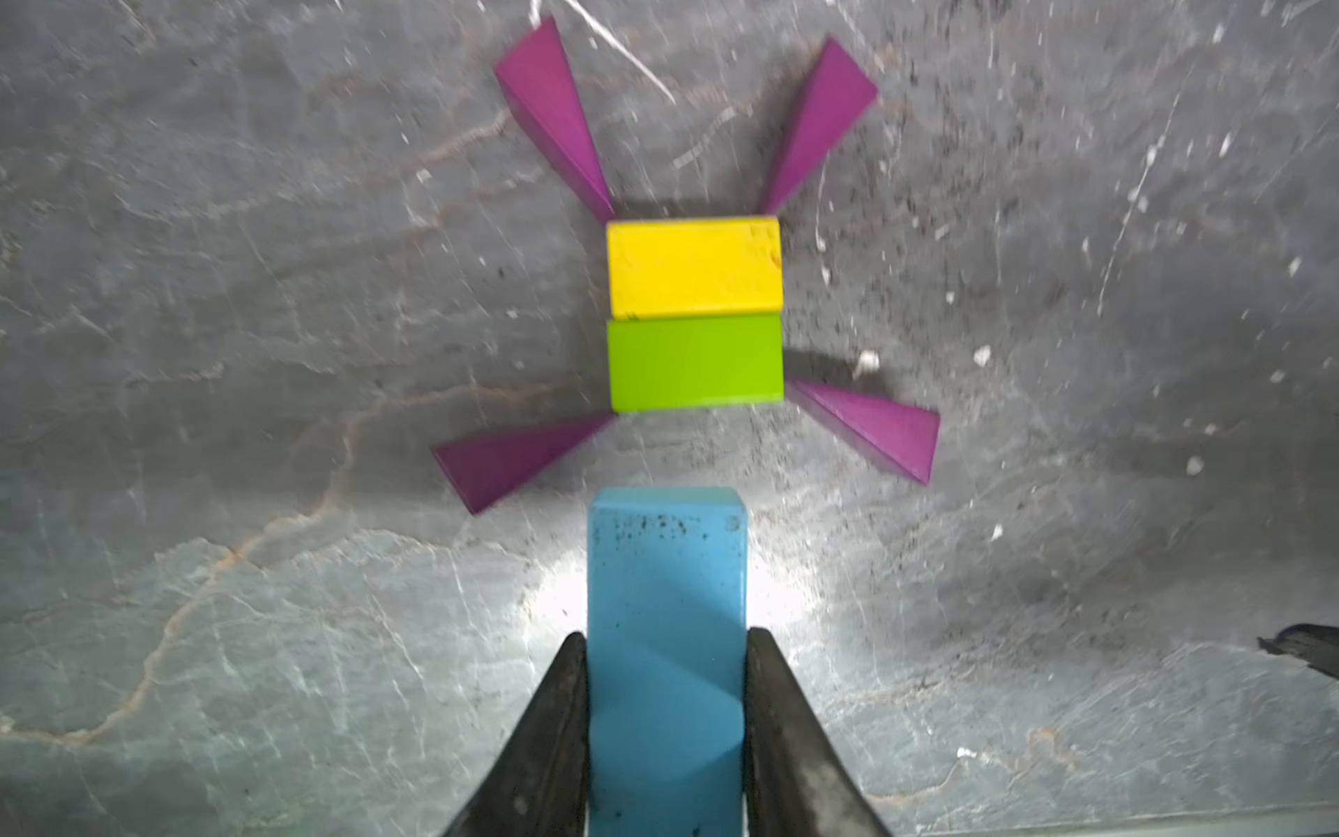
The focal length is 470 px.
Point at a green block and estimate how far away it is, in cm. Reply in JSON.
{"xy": [699, 361], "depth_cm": 15.9}
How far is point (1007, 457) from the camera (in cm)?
20.1
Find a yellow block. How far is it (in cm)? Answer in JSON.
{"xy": [704, 266], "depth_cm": 15.9}
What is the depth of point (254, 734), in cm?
17.9
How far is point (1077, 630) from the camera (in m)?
0.20
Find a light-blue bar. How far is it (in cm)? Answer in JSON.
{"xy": [667, 559], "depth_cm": 8.2}
